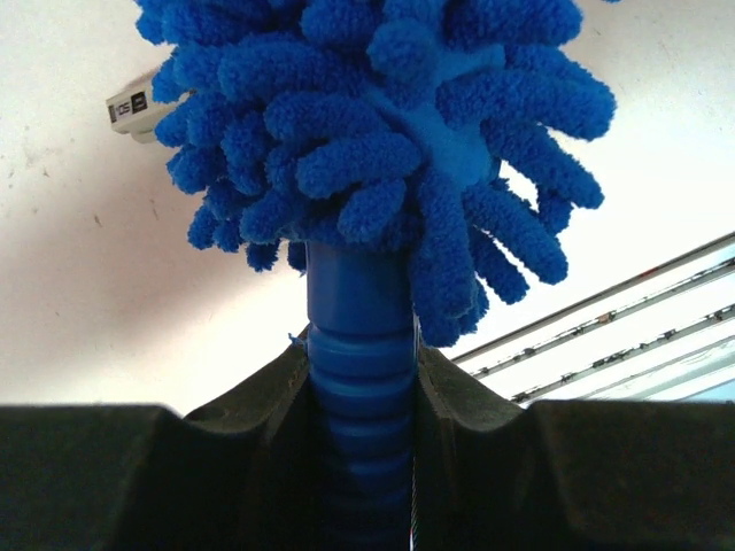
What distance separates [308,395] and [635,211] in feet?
0.975

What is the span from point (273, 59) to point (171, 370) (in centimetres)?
37.0

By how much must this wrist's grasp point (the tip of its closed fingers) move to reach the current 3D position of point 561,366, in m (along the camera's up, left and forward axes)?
(-0.050, -0.145, 0.184)

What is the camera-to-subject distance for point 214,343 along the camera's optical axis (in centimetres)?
38.1

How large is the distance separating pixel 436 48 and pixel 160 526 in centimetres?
8.0

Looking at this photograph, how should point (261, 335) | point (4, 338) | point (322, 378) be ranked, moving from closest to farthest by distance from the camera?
1. point (322, 378)
2. point (261, 335)
3. point (4, 338)

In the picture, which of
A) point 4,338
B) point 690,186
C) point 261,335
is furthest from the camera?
point 4,338

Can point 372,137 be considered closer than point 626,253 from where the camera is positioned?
Yes

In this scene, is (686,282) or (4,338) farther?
(4,338)

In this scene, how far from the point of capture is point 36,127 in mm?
385

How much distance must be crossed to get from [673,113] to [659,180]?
4.5 centimetres

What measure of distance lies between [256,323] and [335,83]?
311 millimetres

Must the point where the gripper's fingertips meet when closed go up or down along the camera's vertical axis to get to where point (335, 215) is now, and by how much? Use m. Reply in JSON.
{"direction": "up", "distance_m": 0.030}

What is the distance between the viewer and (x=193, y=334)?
38.3cm

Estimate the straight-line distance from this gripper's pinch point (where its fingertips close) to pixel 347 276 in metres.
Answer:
0.056

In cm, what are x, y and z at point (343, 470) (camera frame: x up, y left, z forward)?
(-4.5, 0.5, 10.3)

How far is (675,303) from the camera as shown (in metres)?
0.313

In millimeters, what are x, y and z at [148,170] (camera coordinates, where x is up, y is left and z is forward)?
(87, 181, 371)

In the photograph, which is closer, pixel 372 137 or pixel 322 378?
pixel 372 137

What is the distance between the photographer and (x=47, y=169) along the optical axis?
15.28 inches

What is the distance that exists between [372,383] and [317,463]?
0.025m

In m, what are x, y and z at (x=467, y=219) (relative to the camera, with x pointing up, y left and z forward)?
(0.012, -0.021, 0.094)

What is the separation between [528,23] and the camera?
77 millimetres

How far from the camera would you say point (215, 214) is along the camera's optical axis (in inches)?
3.85

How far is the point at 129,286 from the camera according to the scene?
0.388 metres

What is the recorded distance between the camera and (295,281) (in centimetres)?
36.1

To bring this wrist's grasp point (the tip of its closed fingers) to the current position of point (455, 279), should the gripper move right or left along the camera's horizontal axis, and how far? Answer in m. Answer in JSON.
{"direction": "right", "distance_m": 0.018}
